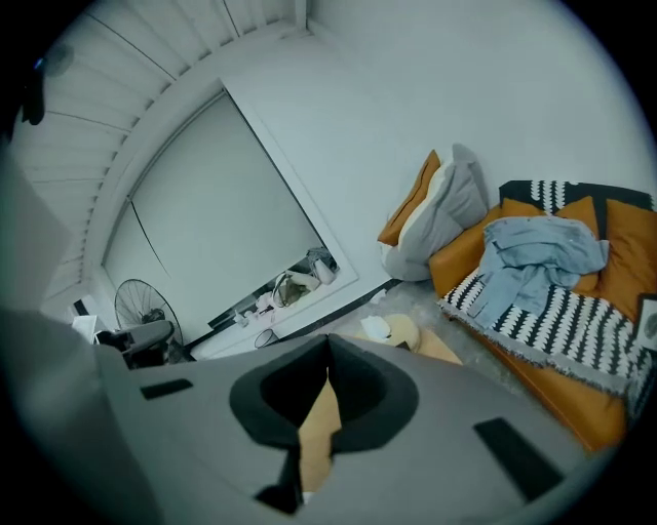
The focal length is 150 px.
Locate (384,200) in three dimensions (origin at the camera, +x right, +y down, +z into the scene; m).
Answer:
(0.443, -0.475, 1.128)

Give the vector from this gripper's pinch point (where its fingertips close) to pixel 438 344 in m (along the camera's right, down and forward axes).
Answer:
(0.343, 0.199, 0.271)

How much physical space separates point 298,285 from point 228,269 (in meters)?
0.751

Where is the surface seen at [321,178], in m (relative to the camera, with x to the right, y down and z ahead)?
(-0.043, -0.605, 1.063)

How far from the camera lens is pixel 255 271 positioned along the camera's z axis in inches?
57.10

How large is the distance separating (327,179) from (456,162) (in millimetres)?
820

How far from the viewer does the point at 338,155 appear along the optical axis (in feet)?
3.325

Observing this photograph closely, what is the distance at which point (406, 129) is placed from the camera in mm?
915

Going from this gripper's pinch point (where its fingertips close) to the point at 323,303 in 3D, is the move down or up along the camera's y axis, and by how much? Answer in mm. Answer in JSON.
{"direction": "down", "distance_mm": 327}

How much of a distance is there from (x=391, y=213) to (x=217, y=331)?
2.315 meters

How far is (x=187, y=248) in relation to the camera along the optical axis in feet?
4.238

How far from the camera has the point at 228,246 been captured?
134.7 centimetres

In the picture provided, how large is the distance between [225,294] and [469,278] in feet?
6.565

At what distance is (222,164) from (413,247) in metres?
1.650

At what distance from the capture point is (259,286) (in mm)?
1501

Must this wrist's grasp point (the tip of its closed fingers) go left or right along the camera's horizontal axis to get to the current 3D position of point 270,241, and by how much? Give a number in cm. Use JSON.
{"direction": "left", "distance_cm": 52.6}

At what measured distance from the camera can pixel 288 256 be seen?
4.772 ft

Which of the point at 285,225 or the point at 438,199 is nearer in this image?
the point at 438,199

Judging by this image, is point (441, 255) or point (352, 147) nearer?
point (441, 255)

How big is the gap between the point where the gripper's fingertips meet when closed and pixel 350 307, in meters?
1.363

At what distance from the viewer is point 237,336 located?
4.785 feet

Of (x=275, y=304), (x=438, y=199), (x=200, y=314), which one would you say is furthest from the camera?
(x=200, y=314)

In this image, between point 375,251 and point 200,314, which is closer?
point 375,251

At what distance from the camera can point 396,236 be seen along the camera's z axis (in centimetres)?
70.0

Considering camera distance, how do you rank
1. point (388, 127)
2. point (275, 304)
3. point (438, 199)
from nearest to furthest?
point (438, 199) → point (388, 127) → point (275, 304)

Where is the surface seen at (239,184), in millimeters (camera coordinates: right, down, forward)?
(-791, -694, 1203)

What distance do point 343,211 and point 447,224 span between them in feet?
2.435
